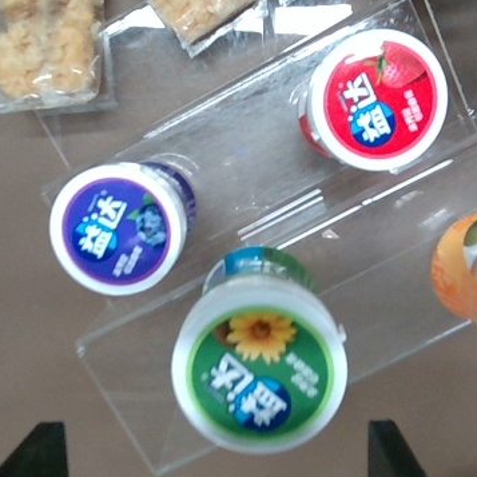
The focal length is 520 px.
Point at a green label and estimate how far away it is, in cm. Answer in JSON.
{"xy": [262, 376], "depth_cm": 15.8}
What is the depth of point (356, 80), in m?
0.203
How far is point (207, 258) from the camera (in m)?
0.387
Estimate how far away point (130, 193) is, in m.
0.210
